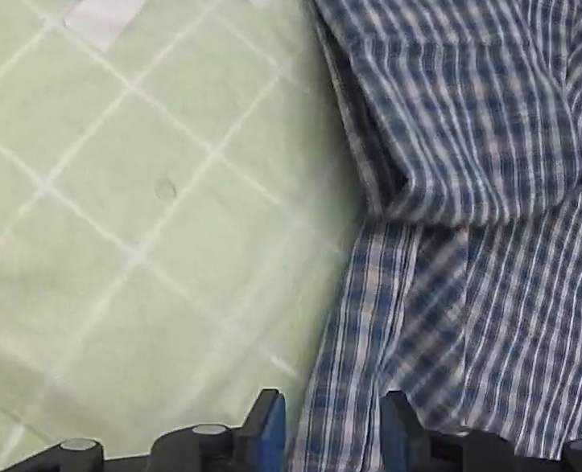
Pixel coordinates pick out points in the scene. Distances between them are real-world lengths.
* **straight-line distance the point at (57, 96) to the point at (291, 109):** 8.7 cm
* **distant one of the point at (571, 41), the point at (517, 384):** The point at (571, 41)
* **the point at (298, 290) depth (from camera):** 21.0 cm
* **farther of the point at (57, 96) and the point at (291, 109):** The point at (291, 109)
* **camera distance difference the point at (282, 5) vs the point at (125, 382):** 6.0 cm
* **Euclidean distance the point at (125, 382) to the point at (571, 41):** 29.4 cm
